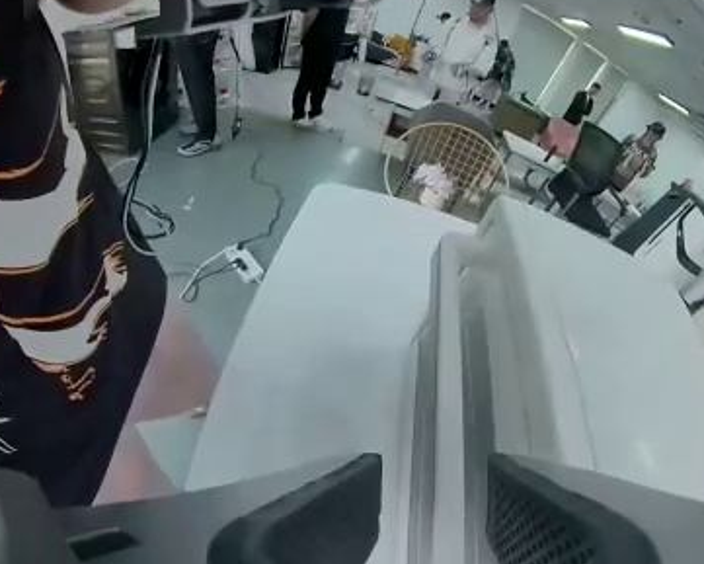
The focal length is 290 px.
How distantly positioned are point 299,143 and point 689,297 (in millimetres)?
3650

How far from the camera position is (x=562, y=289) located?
0.510ft

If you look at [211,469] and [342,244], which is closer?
[211,469]

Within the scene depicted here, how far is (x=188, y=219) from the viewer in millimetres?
1537

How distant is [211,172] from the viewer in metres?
1.812

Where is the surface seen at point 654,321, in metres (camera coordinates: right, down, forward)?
(0.241, 0.027, 0.156)

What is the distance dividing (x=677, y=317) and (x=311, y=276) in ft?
1.639

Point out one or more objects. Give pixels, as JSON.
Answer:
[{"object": "door handle", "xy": [445, 381]}]

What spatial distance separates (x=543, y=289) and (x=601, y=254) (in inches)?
4.57

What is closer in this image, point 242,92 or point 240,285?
point 240,285

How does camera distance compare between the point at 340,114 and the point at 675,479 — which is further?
the point at 340,114

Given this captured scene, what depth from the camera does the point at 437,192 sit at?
1109mm

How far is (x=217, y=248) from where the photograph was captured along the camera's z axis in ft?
4.733

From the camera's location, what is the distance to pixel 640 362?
12.6cm

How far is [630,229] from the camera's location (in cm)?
197.9

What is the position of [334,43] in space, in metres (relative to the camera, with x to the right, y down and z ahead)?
(-0.239, -1.844, 2.048)

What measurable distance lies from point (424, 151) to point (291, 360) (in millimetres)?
1177

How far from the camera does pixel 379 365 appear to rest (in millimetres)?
413
